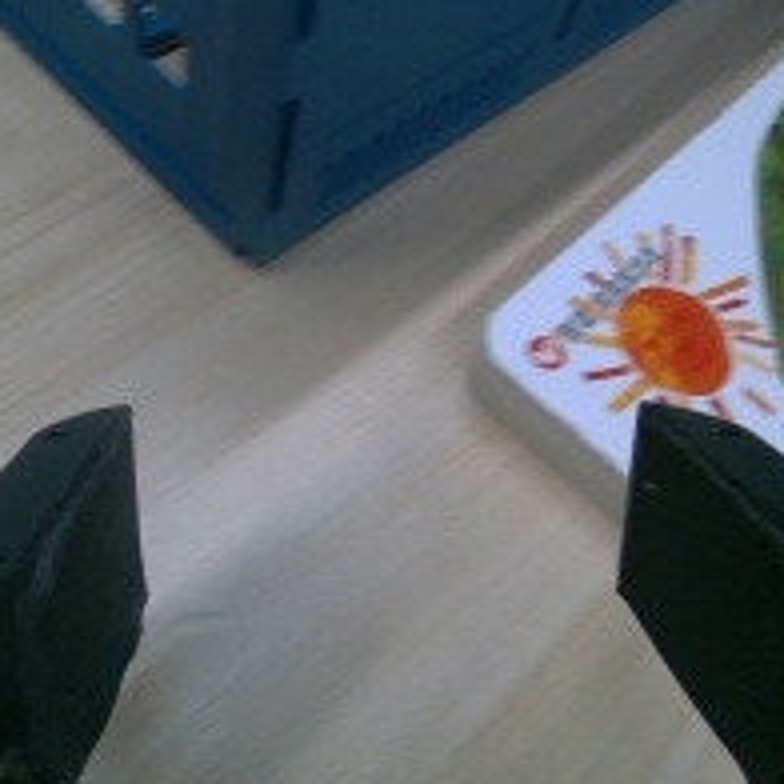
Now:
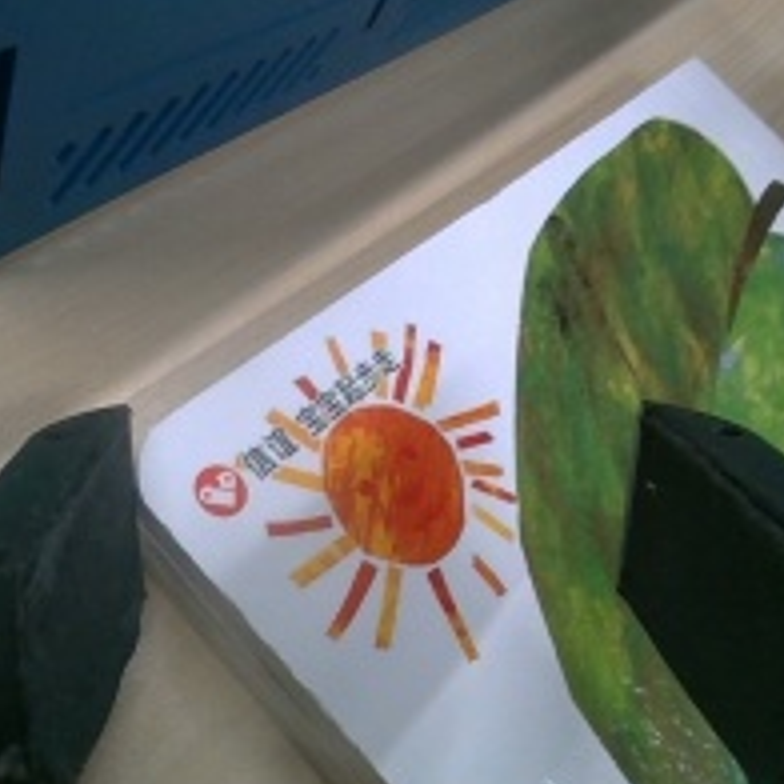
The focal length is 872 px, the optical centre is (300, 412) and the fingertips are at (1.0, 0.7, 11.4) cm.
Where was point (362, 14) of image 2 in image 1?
[551, 29]
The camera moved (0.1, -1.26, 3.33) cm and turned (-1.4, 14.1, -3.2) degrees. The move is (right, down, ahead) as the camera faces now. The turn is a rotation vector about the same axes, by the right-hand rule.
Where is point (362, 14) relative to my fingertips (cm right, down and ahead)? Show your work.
Same point in image 1: (551, 29)
Lens distortion: small, but the parallax is too slight for a reliable depth
Estimated depth ≈ 15.2 cm
Right of the camera = (x - centre x) * depth / focal length = (362 - 300) * 15.2 / 872 = 1.1 cm
Down from the camera = (y - centre y) * depth / focal length = (14 - 412) * 15.2 / 872 = -6.9 cm
From the fingertips = (right, down, depth) - fingertips = (1.1, -6.9, 15.2) - (1.0, 0.7, 11.4) = (0.1, -7.6, 3.8) cm
Would closing now pinch that exact spot? no
